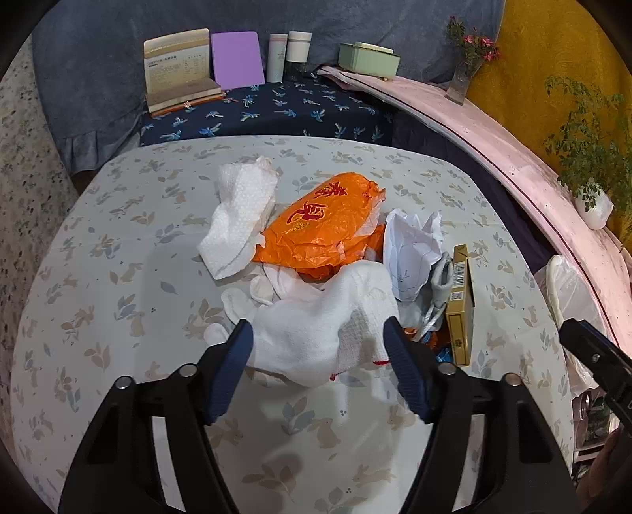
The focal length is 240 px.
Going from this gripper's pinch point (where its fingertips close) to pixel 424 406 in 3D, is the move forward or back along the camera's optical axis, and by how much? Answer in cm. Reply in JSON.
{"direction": "back", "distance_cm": 6.9}

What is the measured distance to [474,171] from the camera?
0.535 m

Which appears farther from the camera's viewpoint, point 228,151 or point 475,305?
point 228,151

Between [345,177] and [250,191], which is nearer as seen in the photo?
[250,191]

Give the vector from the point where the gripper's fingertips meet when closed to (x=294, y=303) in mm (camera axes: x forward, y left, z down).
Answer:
(9, 13, -8)

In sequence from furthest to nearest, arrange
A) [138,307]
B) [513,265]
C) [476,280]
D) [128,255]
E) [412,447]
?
[513,265], [476,280], [128,255], [138,307], [412,447]

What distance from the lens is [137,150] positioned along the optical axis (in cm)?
31.4

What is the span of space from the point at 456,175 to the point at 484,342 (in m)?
0.310

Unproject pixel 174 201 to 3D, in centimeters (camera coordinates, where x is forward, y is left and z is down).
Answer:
(23.9, 16.4, -6.4)

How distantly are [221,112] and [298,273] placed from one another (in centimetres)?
48.5

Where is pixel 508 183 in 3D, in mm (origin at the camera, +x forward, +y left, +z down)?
(371, -399, -151)

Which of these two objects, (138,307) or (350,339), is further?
(138,307)

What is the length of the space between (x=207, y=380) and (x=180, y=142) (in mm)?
395

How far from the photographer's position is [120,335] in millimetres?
140

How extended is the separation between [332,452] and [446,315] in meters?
0.116

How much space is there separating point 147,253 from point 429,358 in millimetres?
238

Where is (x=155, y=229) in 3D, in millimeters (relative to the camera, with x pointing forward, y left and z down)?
(211, 168, -28)

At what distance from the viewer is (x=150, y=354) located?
5.47 inches

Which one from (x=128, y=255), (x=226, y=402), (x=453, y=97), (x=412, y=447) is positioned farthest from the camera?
(x=453, y=97)

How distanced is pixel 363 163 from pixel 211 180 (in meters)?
0.207

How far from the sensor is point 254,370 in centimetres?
14.9

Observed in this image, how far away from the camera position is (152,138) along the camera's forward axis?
0.376 m

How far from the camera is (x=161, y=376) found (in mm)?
131

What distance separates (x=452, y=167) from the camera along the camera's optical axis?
1.283 ft

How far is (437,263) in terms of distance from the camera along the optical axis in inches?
6.25

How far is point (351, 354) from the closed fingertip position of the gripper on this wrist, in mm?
35

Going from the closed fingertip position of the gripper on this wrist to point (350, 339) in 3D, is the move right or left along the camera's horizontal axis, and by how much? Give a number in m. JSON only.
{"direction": "right", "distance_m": 0.020}
